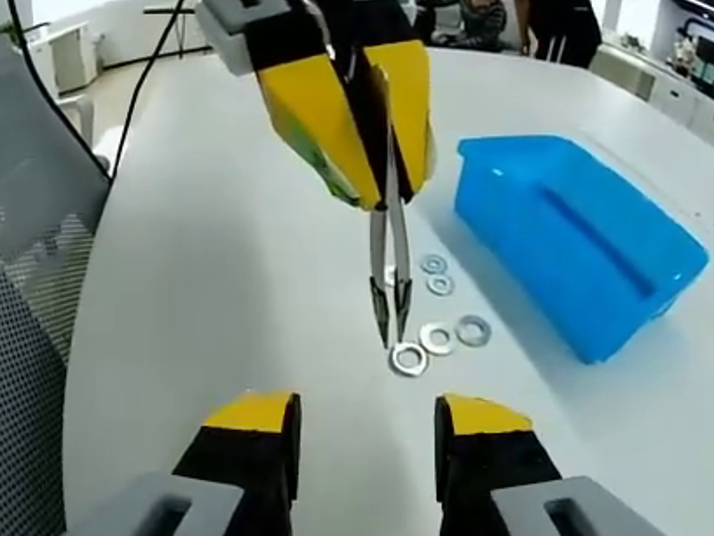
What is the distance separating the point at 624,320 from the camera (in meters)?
0.14

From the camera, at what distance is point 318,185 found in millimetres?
274

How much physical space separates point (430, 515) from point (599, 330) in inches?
4.67

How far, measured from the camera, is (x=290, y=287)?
20.1cm

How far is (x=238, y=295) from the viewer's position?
193 mm

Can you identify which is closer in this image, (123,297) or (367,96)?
(367,96)

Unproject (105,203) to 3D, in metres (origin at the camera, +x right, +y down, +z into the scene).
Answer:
(-0.217, -0.049, 0.260)

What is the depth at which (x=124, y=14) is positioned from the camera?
111.35 inches

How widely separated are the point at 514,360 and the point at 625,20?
22.127 feet

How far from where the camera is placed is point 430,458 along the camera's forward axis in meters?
0.14

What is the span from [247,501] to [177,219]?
221mm

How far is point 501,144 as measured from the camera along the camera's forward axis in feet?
0.80

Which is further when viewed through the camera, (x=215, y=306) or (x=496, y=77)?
(x=496, y=77)

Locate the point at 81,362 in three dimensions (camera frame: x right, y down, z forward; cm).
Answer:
(-14.3, 5.3, 14.8)

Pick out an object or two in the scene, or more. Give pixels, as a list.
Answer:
- tweezers (400, 255)

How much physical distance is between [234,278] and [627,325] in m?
0.21

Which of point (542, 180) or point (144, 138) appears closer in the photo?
point (542, 180)

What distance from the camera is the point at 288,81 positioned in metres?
0.09
